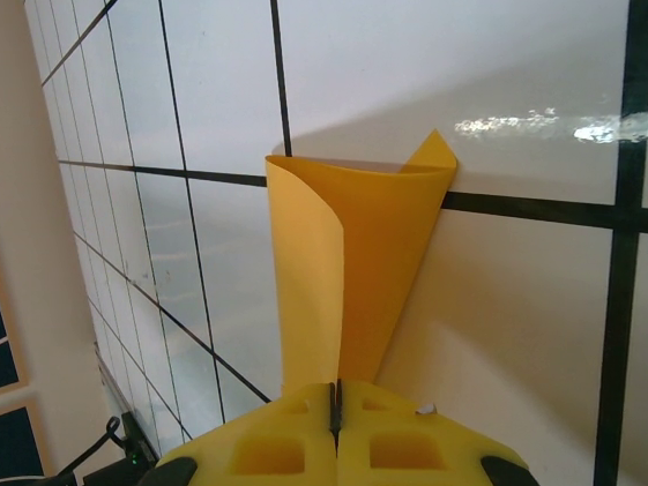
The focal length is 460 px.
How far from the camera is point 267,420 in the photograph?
74 millimetres

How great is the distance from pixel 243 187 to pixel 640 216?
5.44 inches

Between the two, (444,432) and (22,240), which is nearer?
(444,432)

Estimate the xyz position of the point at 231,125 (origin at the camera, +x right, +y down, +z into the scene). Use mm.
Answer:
(-36, -46, 177)

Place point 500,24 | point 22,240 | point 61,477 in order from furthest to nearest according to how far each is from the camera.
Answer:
point 22,240, point 61,477, point 500,24

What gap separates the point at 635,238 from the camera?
0.234 ft

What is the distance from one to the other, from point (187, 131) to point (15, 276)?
588mm

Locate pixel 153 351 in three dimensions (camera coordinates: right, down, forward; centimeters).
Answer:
(-14.4, 9.2, 38.5)

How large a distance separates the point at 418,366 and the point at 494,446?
0.177ft

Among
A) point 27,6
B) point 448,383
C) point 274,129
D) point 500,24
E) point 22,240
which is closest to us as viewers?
point 500,24

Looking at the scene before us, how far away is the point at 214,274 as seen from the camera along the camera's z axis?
228mm

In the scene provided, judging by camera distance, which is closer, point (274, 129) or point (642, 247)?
point (642, 247)

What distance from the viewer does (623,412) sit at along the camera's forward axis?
0.079 metres

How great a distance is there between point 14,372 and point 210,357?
1.942ft

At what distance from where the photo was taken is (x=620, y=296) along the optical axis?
0.075m

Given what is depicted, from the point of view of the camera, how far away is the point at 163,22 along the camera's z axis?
0.212 meters

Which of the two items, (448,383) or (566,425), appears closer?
(566,425)

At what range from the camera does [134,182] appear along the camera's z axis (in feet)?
1.038

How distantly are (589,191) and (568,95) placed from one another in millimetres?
16

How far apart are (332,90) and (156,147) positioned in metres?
0.167

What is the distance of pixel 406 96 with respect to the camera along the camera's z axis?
0.103 metres

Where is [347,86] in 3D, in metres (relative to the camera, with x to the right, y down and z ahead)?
(0.006, -0.041, 0.119)

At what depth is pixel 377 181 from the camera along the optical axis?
9.6 centimetres
